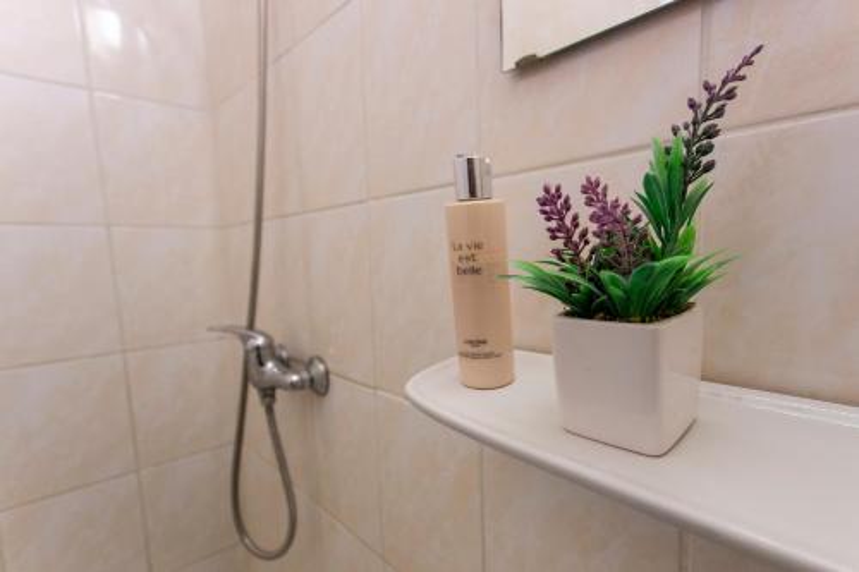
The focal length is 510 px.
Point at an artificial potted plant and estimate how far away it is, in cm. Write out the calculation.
Position in the image: (636, 287)
Opposite edges: (602, 438), (753, 50)
Size in pixels = √((753 - 602)² + (438 - 50)²) = 416 px
True size ≈ 25.8 cm
Depth = focal length · true size / size in pixels = 510 · 25.8 / 416 = 31.6 cm
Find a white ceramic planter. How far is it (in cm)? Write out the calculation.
Position in the image: (629, 380)
Opposite edges: (555, 377), (698, 382)
Size in pixels = √((698 - 555)² + (382 - 377)²) = 143 px
True size ≈ 8.7 cm
Depth = focal length · true size / size in pixels = 510 · 8.7 / 143 = 31.0 cm
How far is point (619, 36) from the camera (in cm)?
38.7
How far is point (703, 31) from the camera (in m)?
0.351
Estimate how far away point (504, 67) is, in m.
0.453
